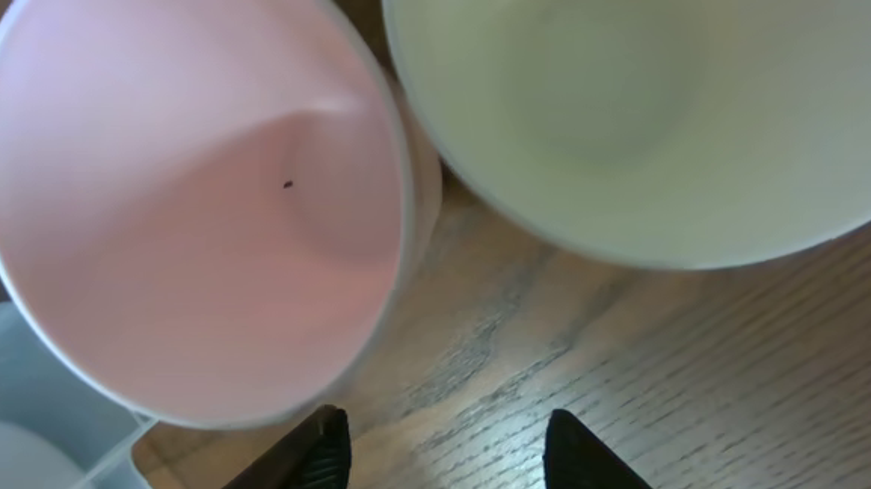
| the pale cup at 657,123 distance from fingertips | 10.7cm |
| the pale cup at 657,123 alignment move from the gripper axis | right 6.1cm, up 5.2cm |
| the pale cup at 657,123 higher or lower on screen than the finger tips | higher |
